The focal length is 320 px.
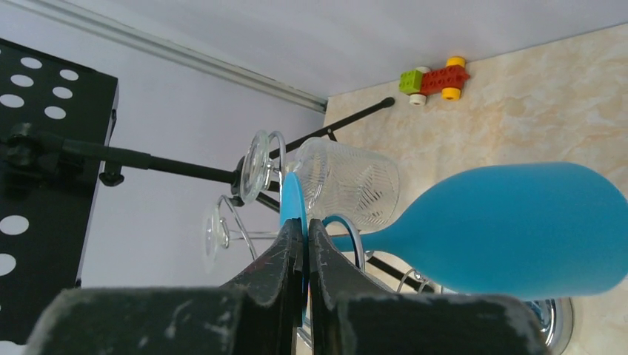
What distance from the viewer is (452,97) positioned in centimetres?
48.6

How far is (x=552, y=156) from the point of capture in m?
0.374

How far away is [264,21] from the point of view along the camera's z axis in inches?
19.80

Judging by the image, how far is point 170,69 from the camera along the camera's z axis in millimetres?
665

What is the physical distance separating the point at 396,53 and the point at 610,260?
45.0 centimetres

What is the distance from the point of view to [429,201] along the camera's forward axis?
0.560ft

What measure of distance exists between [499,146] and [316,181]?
31.2 cm

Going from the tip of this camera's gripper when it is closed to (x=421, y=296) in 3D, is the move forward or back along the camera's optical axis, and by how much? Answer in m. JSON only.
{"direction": "back", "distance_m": 0.116}

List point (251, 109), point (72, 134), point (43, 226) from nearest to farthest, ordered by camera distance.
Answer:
point (43, 226), point (72, 134), point (251, 109)

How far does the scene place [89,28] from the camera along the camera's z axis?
57.8 centimetres

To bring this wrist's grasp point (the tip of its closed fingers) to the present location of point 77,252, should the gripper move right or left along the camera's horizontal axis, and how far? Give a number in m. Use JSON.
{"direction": "left", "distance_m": 0.257}

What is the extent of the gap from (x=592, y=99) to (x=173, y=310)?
1.528 ft

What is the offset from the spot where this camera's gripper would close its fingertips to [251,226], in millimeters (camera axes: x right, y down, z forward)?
(-151, 95, 640)

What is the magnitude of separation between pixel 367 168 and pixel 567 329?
28.2 cm

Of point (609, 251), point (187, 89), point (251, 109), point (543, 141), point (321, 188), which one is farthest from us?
point (251, 109)

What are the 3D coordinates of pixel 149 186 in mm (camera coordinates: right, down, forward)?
(-342, 13, 661)

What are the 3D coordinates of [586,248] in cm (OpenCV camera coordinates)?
(12.5, 3.2, 14.6)

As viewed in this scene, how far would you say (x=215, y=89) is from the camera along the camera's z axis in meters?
0.718

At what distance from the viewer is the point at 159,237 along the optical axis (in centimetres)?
67.8

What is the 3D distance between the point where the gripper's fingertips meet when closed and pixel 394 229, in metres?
0.050

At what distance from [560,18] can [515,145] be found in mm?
150

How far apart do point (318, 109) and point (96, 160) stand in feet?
1.802

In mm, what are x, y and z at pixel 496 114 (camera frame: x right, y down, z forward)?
(253, -91, 441)

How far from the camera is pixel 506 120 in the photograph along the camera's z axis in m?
0.428

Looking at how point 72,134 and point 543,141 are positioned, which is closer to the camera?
point 543,141

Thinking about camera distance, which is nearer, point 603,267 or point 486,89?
point 603,267
